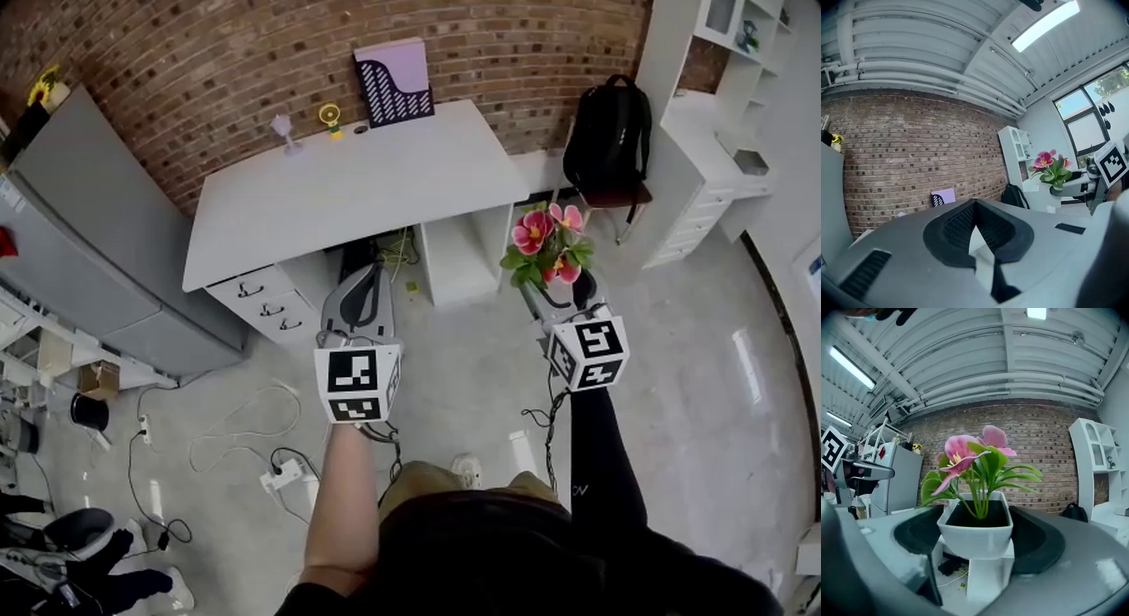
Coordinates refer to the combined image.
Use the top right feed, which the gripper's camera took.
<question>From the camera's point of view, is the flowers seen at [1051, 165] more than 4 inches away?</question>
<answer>yes</answer>
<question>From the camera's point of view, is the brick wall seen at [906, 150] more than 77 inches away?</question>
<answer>no</answer>
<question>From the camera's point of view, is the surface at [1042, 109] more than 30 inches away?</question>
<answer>yes</answer>
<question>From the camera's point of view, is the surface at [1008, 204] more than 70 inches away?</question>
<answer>no</answer>
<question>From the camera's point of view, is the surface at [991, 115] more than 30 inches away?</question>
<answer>yes</answer>
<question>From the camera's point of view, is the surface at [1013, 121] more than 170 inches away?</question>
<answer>no</answer>
